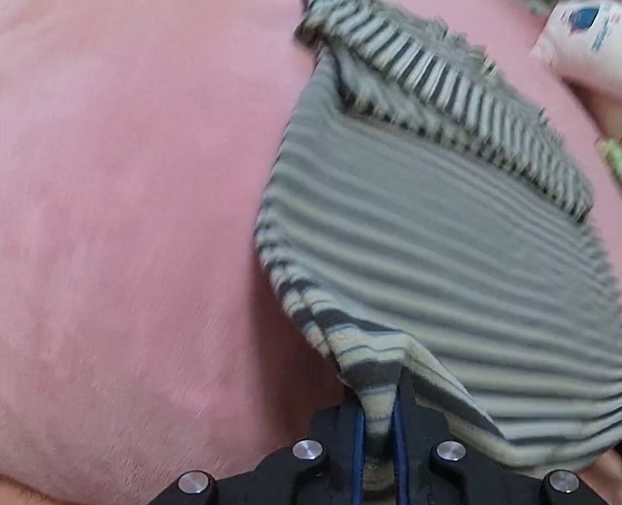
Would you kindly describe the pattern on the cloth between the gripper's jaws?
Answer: It has dark and light stripes running across it.
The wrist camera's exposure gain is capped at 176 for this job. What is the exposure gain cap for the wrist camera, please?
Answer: It is 176.
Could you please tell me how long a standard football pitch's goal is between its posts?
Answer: A standard full-size football goal is 7.32 metres wide between the posts.
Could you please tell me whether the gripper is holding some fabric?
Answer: Yes, it is.
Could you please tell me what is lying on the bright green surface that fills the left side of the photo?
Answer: That surface is pink, not green.
From the camera, how far is the point located at x=599, y=39? No need to be exact.
Answer: Around 65cm.
Could you estimate how far the striped garment located at x=432, y=216 is from the camera? No need to be exact.
Answer: The striped garment located at x=432, y=216 sits about 25cm away.
